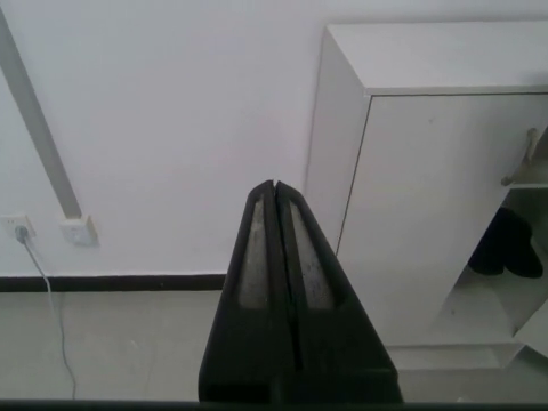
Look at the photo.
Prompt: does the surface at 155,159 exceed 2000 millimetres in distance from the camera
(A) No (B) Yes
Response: (A) No

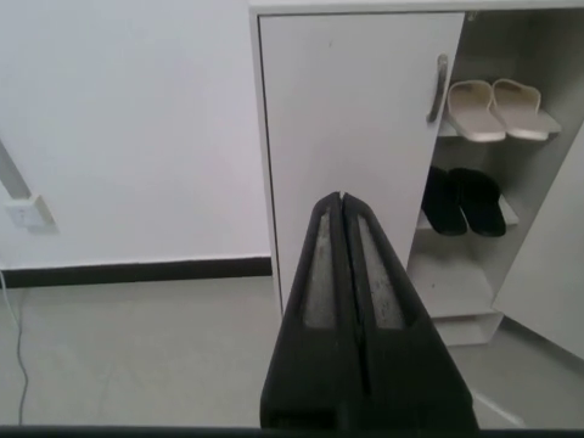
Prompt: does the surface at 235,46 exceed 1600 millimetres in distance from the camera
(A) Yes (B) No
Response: (B) No

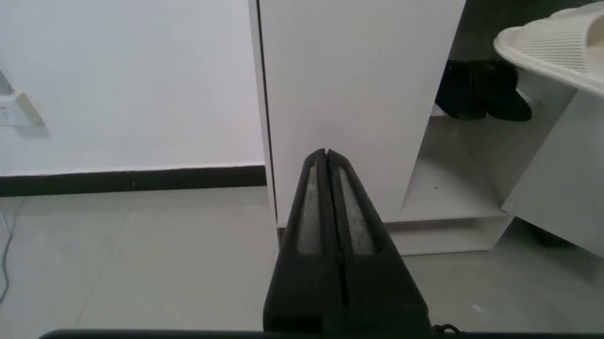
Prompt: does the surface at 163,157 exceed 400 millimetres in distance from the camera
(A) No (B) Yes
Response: (B) Yes

